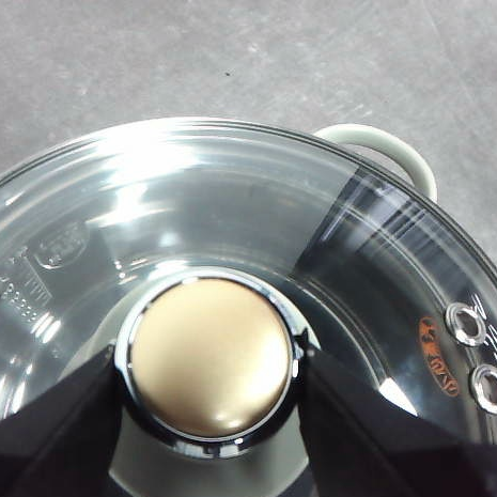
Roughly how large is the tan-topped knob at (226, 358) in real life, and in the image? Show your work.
Actual span: about 3.5 cm
Edges: (130, 358), (290, 358)
Apparent span = 290 - 130 = 160 px
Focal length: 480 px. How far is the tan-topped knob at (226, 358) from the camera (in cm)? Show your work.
Distance = focal length * actual span / apparent span = 480 * 3.5 / 160 = 10.5 cm
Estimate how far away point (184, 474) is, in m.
0.113
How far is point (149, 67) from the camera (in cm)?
42.7
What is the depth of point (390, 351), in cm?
21.5
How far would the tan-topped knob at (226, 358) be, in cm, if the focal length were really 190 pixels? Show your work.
Distance = focal length * actual span / apparent span = 190 * 3.5 / 160 = 4.2 cm
